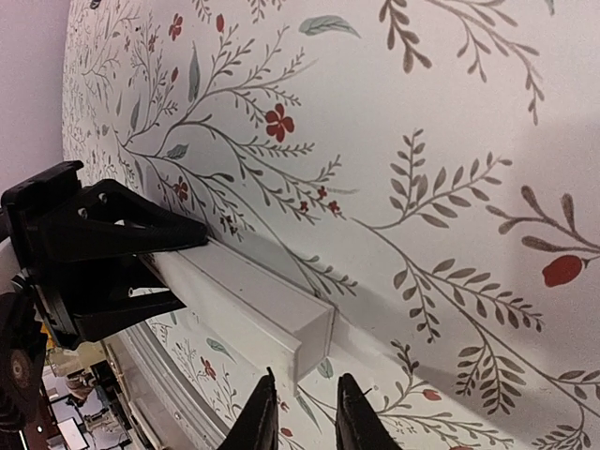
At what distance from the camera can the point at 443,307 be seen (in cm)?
8.5

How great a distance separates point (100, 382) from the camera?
265.3 centimetres

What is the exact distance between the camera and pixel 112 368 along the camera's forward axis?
0.630 metres

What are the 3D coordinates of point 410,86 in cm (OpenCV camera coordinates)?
(2.9, -3.7, 7.8)

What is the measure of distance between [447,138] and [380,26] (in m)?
0.038

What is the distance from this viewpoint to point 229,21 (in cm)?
11.9

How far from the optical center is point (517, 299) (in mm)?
69

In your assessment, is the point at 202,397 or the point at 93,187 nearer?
the point at 93,187

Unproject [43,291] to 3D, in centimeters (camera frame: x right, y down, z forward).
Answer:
(-13.6, 3.6, 12.8)

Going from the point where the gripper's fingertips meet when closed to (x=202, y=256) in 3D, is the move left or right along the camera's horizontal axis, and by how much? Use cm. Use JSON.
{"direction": "left", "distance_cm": 4.7}

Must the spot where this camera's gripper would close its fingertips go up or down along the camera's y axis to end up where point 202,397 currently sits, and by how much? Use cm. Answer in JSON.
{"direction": "down", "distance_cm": 9.9}

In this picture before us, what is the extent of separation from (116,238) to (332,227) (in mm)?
98

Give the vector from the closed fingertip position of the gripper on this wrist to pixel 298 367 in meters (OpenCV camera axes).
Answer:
(-0.002, -0.003, 0.009)

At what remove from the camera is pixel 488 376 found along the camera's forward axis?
0.077m

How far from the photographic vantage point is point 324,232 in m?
0.110

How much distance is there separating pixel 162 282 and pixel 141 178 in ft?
0.315

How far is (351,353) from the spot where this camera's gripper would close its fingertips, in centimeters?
2.7

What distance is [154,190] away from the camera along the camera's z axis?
0.204 meters

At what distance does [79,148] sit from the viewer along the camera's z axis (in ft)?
1.297

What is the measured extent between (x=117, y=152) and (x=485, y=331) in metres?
0.294

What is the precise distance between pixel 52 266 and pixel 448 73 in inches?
7.14

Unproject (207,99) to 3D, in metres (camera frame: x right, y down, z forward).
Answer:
(-0.045, -0.058, 0.140)

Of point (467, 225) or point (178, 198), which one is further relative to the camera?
point (178, 198)

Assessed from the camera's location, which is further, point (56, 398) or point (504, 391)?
point (56, 398)

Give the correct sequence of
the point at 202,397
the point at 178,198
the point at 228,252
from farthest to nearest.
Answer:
the point at 202,397 > the point at 178,198 > the point at 228,252

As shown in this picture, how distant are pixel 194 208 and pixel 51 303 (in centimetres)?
9.9

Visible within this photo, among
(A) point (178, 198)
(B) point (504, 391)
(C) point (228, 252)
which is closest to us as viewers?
(B) point (504, 391)
